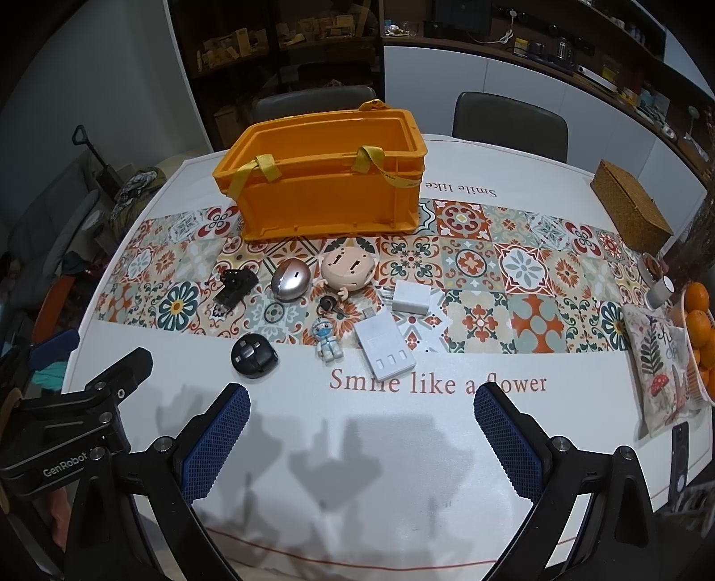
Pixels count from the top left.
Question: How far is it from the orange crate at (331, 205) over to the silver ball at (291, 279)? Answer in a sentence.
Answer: The orange crate at (331, 205) and the silver ball at (291, 279) are 12.4 cm apart.

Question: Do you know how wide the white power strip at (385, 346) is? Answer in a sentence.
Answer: The width of the white power strip at (385, 346) is 5.0 cm.

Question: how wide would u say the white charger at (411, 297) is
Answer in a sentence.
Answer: The true width of the white charger at (411, 297) is 4.7 cm.

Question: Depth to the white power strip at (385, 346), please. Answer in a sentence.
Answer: From where the picture was taken, the white power strip at (385, 346) is about 31.3 cm away.

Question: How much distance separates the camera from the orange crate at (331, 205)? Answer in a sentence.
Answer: The distance between the lens and the orange crate at (331, 205) is 38.2 cm.

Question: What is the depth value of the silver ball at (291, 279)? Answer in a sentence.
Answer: The estimated depth of the silver ball at (291, 279) from the camera is 35.5 cm.

